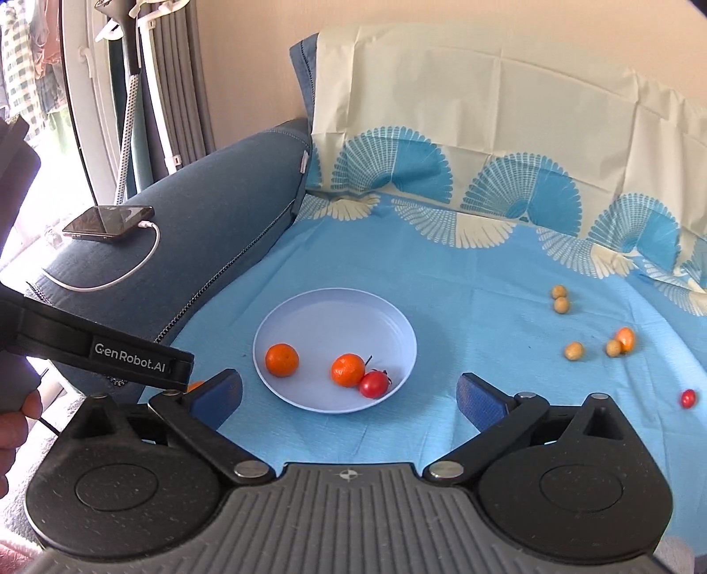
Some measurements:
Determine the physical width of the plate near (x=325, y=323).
About 19.4 cm.
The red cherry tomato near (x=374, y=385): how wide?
About 3.5 cm.
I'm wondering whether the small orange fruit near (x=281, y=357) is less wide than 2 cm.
No.
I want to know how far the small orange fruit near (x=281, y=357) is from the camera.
About 36.2 cm.
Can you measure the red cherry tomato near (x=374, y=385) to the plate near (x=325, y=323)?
About 12.5 cm.
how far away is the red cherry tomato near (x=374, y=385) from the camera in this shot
About 34.4 cm.
